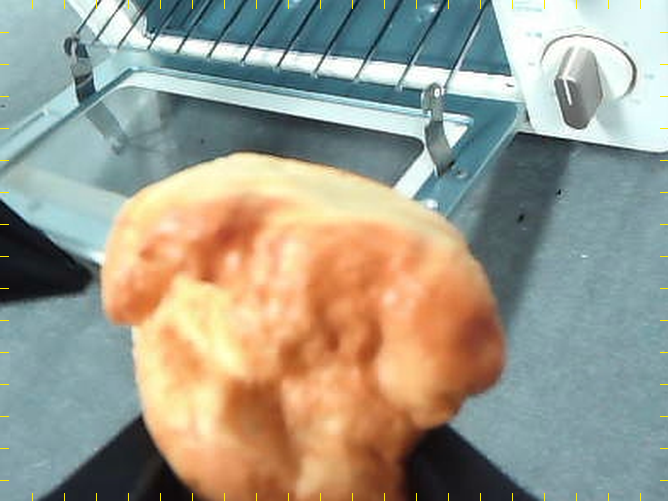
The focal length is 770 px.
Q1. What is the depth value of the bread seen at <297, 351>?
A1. 8.4 centimeters

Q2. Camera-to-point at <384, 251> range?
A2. 8.7 centimeters

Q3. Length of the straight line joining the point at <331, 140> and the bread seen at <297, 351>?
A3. 38.2 centimeters

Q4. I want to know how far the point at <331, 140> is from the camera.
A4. 45.8 centimeters

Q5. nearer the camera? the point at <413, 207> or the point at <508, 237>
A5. The point at <413, 207>

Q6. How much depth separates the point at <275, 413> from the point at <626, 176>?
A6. 29.3 centimeters

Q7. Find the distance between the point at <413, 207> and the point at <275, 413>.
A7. 3.3 centimeters

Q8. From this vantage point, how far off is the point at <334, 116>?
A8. 41.6 centimeters

